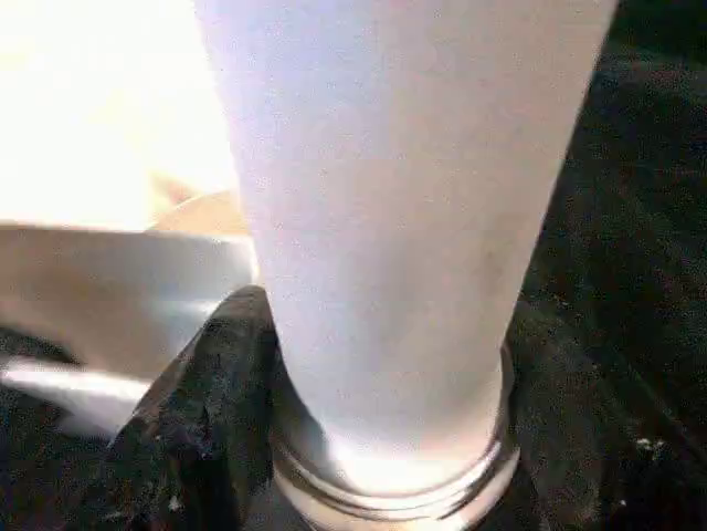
measured depth of the leg at (388,221) = 5cm
real distance the spot at pixel (108,492) to the leg at (388,221) = 5cm
more distant of the spot at pixel (464,450) / the spot at pixel (672,381) = the spot at pixel (672,381)
the spot at pixel (357,460) depth estimate = 8cm
direct distance the spot at pixel (464,450)–the spot at pixel (377,499) = 2cm
closest between the spot at pixel (476,460) and the spot at pixel (108,492) = the spot at pixel (108,492)
